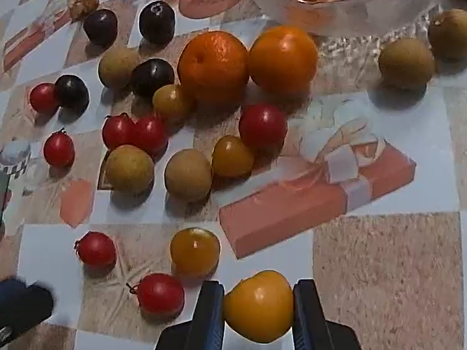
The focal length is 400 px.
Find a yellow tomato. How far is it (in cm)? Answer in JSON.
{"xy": [259, 305], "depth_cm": 10.8}
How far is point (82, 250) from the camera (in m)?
0.198
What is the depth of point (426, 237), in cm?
16.0
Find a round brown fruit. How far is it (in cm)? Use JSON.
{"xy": [404, 62], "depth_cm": 16.6}
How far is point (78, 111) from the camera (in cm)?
25.7
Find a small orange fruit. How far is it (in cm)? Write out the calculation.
Pixel: (281, 59)
Edges: (248, 60), (317, 60)
Span in the image = 317 − 248 = 69 px
Actual span ≈ 3.3 cm
Depth = focal length × actual span / span in the image = 400 × 3.3 / 69 = 19.1 cm
